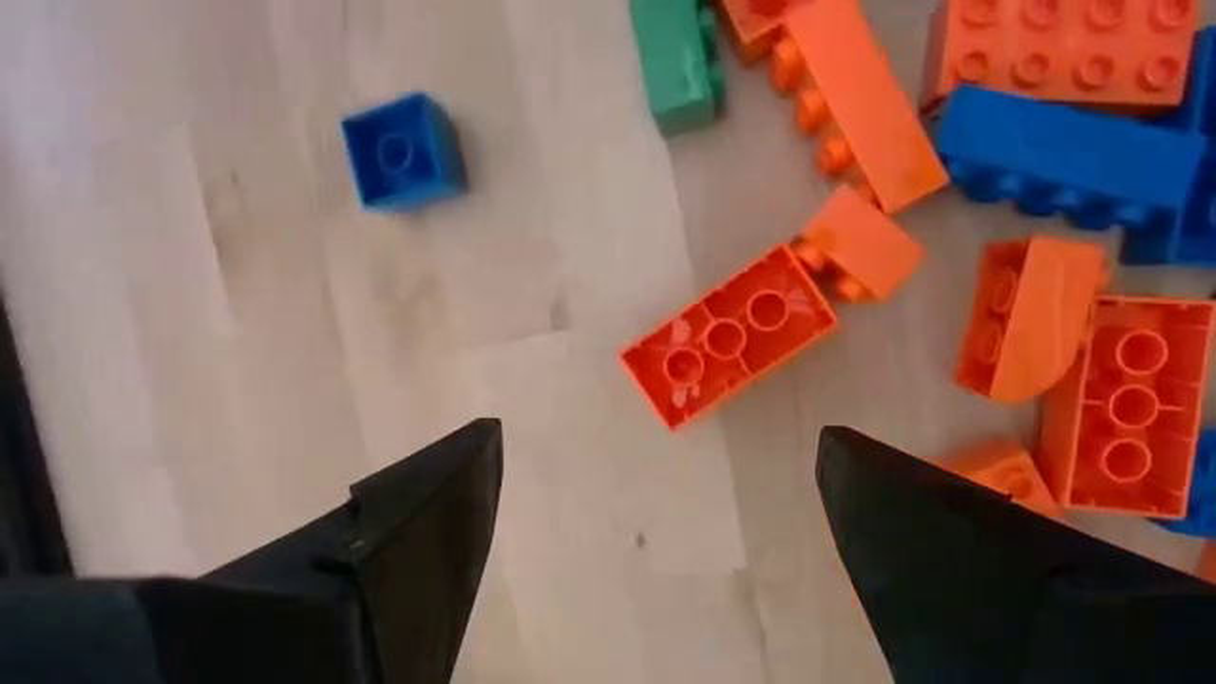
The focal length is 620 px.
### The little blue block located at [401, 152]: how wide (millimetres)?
about 38 mm

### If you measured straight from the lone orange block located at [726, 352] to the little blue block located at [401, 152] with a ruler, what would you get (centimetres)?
about 13.2 cm

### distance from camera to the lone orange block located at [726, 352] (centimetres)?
about 19.7 cm

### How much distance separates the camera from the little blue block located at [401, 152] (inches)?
about 8.5 in

